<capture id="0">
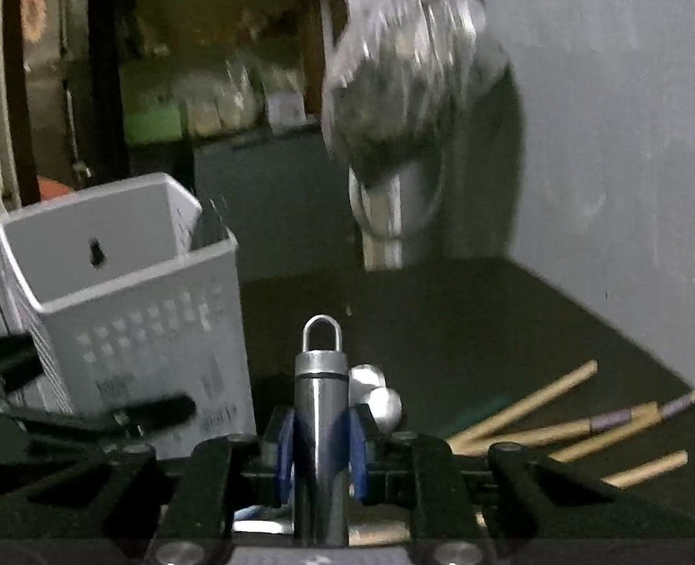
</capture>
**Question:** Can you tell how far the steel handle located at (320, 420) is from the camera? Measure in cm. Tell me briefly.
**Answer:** Roughly 13.2 centimeters.

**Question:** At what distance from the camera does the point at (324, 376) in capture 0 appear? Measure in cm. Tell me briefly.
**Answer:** It's roughly 13.9 centimeters from the lens.

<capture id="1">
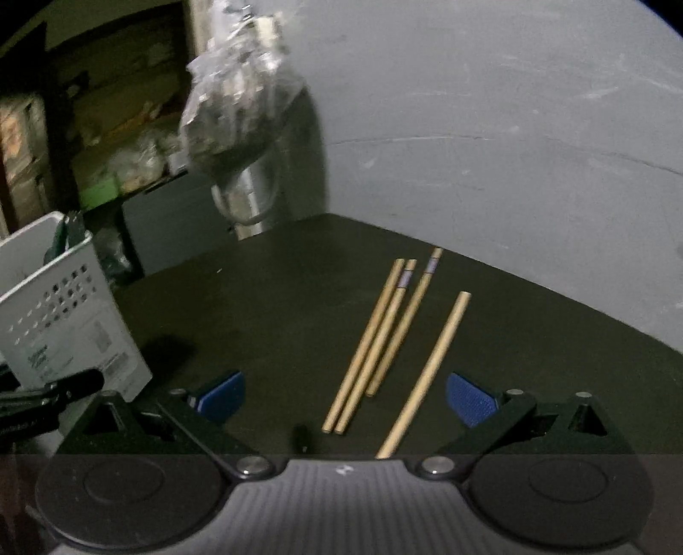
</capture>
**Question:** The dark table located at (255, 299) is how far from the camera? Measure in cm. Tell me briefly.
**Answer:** Around 35.9 centimeters.

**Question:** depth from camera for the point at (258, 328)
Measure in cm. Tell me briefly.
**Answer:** I'd say 30.3 centimeters.

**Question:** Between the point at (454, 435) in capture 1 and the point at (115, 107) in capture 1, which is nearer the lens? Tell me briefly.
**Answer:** The point at (454, 435) in capture 1 is nearer the lens.

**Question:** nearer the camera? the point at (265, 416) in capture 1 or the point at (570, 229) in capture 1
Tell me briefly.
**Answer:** The point at (265, 416) in capture 1 sits closer.

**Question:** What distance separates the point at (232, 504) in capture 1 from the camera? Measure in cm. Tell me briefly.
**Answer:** Estimated at 4.2 centimeters.

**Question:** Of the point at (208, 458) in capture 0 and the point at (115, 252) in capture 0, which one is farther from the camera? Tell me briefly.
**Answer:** the point at (115, 252) in capture 0

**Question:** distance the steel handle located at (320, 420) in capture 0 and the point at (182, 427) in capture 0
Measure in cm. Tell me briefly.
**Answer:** Close to 14.9 centimeters.

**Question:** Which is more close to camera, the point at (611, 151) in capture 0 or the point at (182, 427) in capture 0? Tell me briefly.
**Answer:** Going with the point at (182, 427) in capture 0.

